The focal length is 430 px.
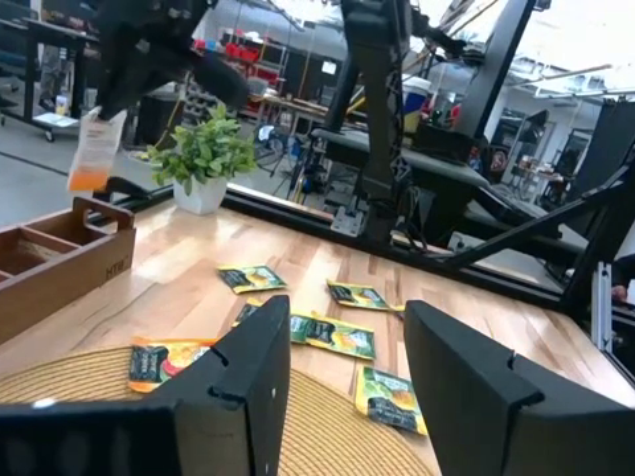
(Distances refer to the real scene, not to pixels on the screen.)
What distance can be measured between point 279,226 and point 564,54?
3.971m

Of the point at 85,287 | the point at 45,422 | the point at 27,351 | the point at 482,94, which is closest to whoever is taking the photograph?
the point at 45,422

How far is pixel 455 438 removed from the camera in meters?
0.078

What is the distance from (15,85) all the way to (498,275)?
14.369ft

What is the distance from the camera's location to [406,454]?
36.1 centimetres

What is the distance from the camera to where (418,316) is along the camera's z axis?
0.095m

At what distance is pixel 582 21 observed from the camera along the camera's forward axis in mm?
3571

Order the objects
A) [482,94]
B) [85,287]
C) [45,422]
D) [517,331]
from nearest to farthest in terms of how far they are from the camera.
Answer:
1. [45,422]
2. [85,287]
3. [517,331]
4. [482,94]

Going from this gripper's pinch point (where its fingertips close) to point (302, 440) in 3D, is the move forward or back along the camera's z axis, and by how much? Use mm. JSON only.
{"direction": "forward", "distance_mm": 234}

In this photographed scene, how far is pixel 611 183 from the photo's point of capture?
69.8 cm

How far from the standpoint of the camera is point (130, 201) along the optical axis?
26.61 inches

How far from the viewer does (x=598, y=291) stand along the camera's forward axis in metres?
0.700

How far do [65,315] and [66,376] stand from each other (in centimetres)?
8.5

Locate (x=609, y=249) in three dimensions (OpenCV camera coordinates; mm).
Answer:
(493, 19, 720)

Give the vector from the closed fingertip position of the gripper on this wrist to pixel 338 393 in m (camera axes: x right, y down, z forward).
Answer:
(0.010, 0.129, 0.300)

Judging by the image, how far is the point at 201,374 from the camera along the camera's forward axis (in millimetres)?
65

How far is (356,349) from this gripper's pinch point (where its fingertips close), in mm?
395

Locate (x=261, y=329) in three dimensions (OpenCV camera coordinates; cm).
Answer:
(-1.1, 1.8, 8.4)

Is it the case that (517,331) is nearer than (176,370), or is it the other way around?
(176,370)

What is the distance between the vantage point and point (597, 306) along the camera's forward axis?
27.24 inches

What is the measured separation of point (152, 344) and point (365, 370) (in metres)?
0.216

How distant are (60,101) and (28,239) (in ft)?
13.266

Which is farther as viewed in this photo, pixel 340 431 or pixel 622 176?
pixel 622 176

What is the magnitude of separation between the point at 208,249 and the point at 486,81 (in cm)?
87.9

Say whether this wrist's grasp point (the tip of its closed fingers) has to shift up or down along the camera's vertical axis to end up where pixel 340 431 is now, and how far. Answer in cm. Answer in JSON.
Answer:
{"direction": "down", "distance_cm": 14.6}

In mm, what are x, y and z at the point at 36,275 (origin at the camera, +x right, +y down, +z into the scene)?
(-236, 32, 354)

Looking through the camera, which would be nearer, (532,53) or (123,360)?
(123,360)
